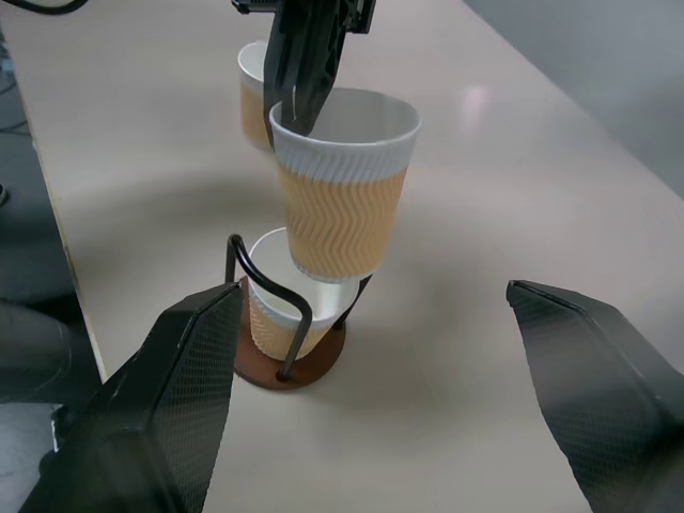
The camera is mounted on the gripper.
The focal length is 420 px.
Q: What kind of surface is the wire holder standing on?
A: A smooth, pale tabletop
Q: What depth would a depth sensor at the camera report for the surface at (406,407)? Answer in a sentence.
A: It's about 33.9 centimetres away.
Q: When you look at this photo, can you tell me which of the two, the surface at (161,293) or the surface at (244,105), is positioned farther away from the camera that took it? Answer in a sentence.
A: The surface at (244,105) is the more distant one.
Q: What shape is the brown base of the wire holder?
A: Round, like a disc
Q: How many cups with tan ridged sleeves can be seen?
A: There are three cups with tan ridged sleeves.
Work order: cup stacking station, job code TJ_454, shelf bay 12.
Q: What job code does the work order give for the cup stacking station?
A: The job code is TJ_454.
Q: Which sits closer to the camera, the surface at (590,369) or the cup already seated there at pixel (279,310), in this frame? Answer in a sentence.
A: That's the surface at (590,369).
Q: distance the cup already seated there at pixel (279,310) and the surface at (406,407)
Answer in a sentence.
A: That's roughly 15.8 centimetres.
